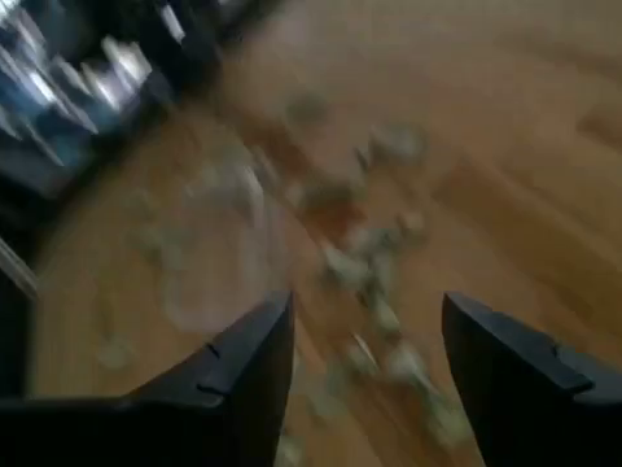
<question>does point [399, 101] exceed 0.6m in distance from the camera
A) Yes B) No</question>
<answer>B</answer>
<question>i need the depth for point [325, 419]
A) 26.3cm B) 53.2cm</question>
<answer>A</answer>
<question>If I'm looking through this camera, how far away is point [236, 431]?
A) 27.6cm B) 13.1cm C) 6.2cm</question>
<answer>C</answer>
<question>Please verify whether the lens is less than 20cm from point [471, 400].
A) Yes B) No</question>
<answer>A</answer>
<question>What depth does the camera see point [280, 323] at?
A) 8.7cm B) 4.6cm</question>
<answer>A</answer>
